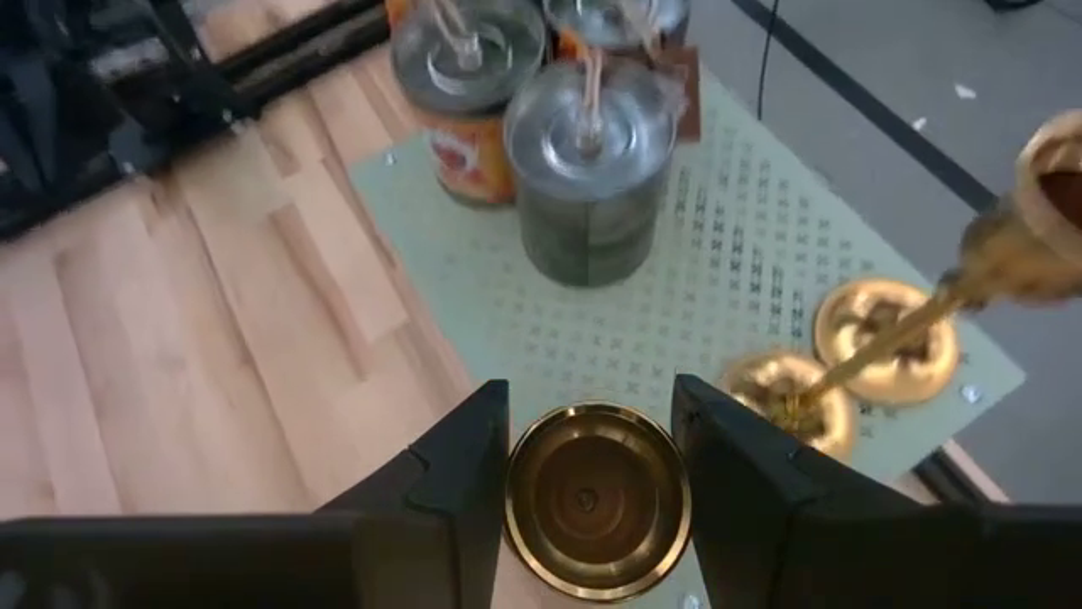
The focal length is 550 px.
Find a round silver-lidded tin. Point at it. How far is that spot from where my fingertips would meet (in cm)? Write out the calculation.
Where the fingertips would meet: at (590, 403), depth: about 10.9 cm
Round silver-lidded tin: at (592, 193), depth: about 22.9 cm
Ahead = object depth - fingertip depth = 22.9 - 10.9 = 12.0 cm
Right of the fingertips: about 1.3 cm
Down from the fingertips: about -6.6 cm
Straight-line distance = sqrt(ahead^2 + right^2 + down^2) = sqrt(12.0^2 + 1.3^2 + (-6.6)^2) = 13.8 cm
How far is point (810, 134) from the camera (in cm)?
144.5
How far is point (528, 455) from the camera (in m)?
0.10
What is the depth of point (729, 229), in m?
0.31
